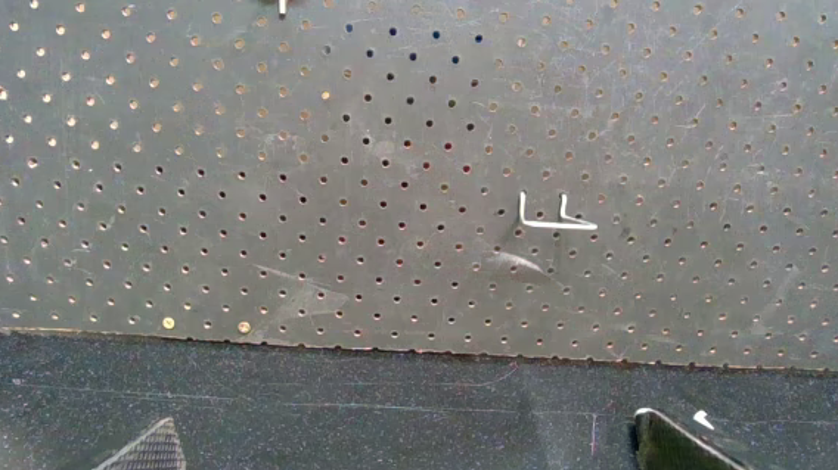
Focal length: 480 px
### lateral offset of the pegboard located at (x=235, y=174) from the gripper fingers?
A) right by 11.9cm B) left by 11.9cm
B)

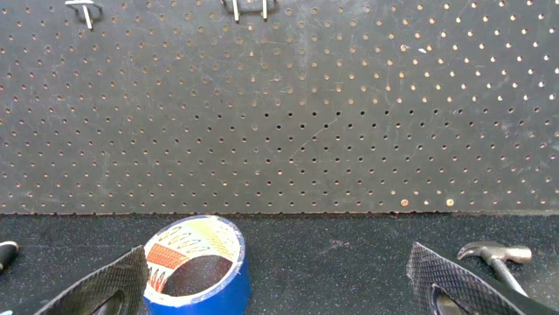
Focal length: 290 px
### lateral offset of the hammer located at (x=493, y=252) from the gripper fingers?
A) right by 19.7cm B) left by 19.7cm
A)

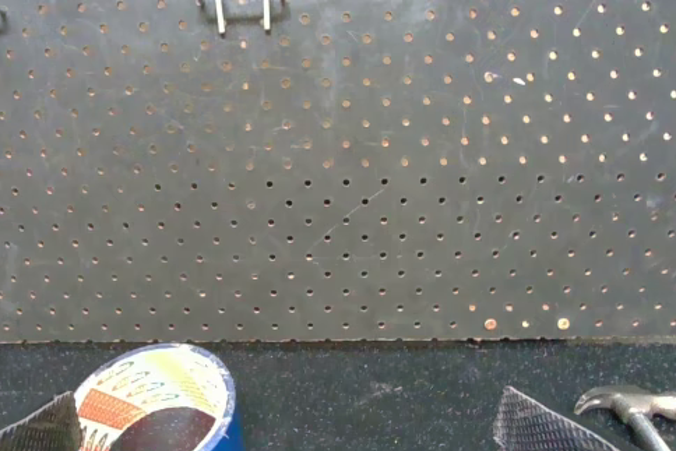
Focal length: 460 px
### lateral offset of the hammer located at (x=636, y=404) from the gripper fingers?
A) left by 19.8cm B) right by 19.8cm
B)

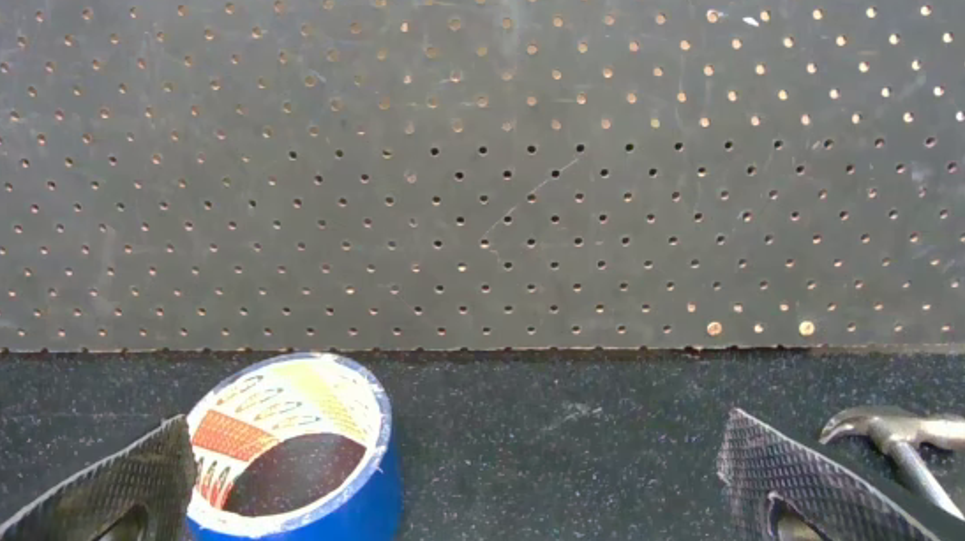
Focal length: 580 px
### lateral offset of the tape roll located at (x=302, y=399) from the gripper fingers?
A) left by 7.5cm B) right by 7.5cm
A)

